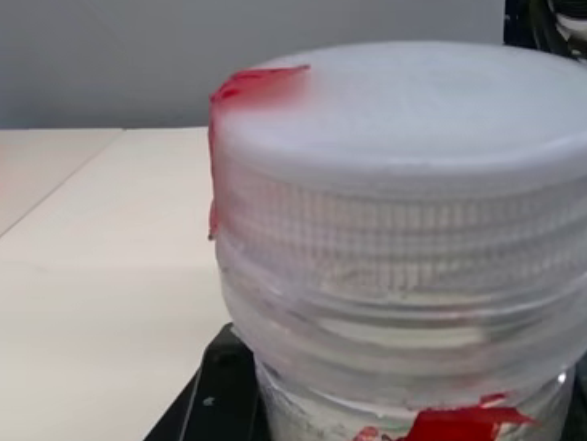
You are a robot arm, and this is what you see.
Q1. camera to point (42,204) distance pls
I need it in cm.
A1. 54.1 centimeters

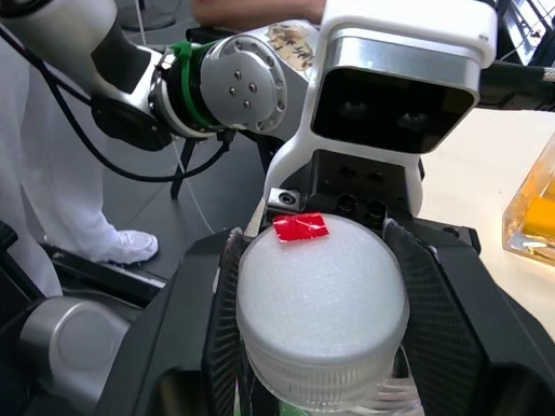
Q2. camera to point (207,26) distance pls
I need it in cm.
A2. 94.5 centimeters

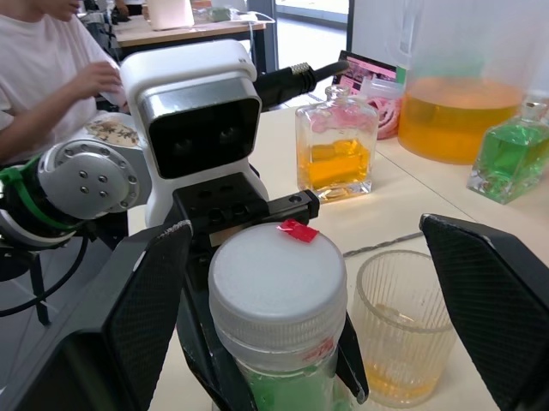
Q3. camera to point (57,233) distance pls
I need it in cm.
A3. 24.9 centimeters

